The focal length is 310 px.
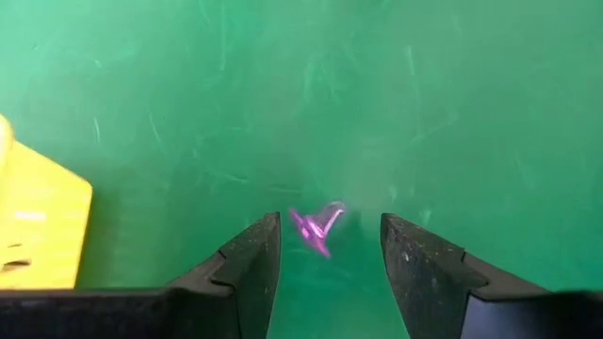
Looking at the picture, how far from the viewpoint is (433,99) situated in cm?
14.0

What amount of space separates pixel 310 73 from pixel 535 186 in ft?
0.373

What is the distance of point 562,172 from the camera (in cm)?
13.7

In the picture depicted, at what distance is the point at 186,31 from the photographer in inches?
5.53

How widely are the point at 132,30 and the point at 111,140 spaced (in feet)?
0.172

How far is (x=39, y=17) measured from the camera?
0.455ft

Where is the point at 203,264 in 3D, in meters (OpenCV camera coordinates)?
(-0.023, 0.021, 0.068)

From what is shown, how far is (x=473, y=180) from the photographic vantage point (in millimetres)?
135

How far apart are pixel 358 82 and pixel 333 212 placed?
0.060m

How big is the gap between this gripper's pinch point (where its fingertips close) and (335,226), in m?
0.022

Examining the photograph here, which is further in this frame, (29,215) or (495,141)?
(495,141)

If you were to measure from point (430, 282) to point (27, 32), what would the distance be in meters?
0.191

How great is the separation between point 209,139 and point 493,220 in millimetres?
130

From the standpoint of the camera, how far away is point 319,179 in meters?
0.133

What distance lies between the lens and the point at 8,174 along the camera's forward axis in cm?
7.9

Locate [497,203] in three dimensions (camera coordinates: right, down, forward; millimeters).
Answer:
(85, 14, 134)

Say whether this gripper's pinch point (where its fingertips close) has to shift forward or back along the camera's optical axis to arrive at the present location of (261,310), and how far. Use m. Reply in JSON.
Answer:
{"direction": "back", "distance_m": 0.032}

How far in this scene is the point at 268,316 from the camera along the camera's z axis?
8.8cm

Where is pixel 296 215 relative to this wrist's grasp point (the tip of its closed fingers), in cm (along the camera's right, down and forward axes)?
(-1.3, -0.1, 2.1)

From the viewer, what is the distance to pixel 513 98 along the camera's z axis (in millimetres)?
141

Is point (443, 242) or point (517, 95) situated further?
point (517, 95)

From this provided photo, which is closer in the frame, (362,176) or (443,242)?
(443,242)

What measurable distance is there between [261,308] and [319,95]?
0.094 metres

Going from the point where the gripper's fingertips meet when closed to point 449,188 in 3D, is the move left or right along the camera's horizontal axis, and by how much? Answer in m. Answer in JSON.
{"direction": "right", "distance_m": 0.054}

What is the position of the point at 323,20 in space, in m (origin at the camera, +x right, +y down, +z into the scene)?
(0.009, -0.072, 0.144)
